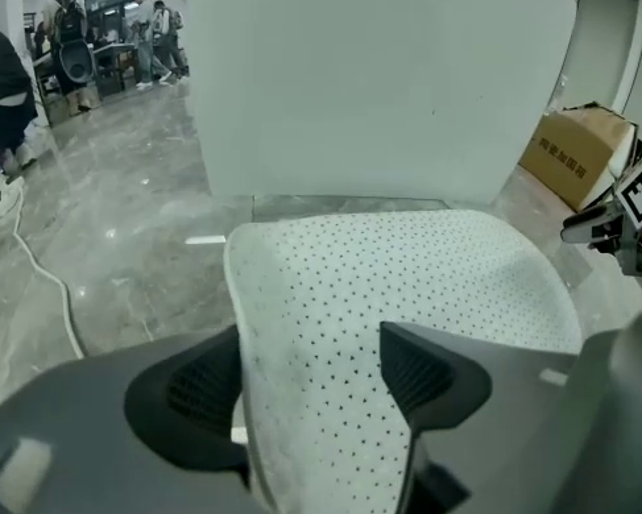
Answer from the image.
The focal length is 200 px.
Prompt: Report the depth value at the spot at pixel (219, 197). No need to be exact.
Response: 33 centimetres.

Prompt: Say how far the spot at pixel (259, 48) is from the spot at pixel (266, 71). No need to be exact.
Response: 3 centimetres.

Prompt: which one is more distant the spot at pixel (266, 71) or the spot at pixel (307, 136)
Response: The spot at pixel (307, 136).

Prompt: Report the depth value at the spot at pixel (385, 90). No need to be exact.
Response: 22 centimetres.

